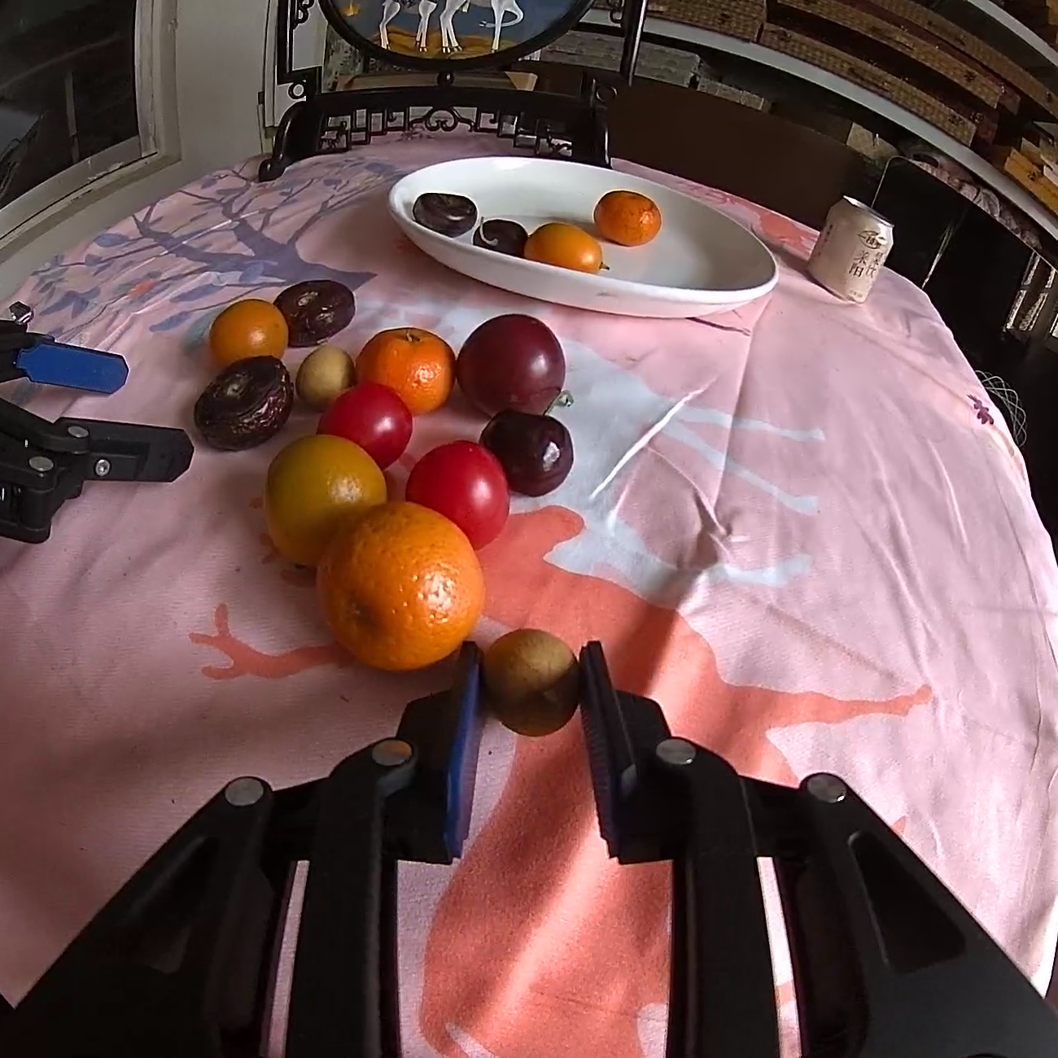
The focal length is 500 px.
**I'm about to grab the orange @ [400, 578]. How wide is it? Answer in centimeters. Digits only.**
3.8

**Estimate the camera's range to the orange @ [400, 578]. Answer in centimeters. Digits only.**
10.3

